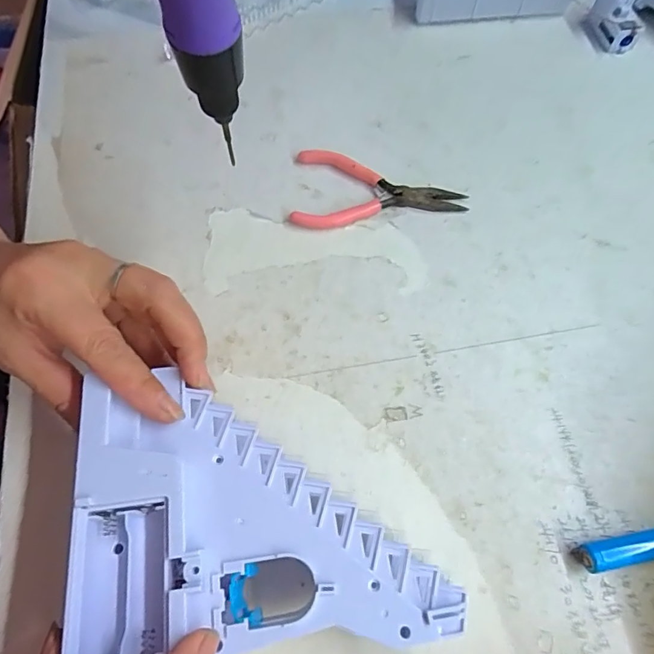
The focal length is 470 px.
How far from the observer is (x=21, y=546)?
240 millimetres

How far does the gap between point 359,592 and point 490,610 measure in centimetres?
7.8

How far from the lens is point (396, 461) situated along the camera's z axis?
0.256m

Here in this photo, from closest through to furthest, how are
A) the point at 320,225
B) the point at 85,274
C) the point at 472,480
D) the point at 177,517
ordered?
the point at 177,517
the point at 85,274
the point at 472,480
the point at 320,225

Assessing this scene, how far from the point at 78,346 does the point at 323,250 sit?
6.36 inches

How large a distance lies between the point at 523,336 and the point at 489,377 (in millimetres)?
36

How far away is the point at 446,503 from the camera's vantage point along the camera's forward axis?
248mm

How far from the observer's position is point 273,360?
27.9cm

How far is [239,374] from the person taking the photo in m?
0.276

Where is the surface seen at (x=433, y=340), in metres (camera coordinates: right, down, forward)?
(0.066, 0.008, 0.287)

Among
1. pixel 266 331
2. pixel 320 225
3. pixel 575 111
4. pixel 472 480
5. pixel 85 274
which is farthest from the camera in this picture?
pixel 575 111

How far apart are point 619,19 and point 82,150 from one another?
0.431 m

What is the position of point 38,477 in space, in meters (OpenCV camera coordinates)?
(-0.160, 0.083, 0.256)

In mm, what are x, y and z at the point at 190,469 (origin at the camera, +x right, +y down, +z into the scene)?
(-63, 66, 213)

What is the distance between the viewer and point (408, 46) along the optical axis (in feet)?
1.291

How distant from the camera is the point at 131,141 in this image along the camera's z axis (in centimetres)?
34.8

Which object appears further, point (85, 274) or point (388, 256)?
point (388, 256)

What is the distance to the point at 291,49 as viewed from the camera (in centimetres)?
39.4

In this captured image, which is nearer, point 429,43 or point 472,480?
point 472,480

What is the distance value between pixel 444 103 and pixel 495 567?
327mm

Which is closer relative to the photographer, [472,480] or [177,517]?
[177,517]

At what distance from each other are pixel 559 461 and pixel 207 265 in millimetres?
241

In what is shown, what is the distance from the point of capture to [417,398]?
271 mm
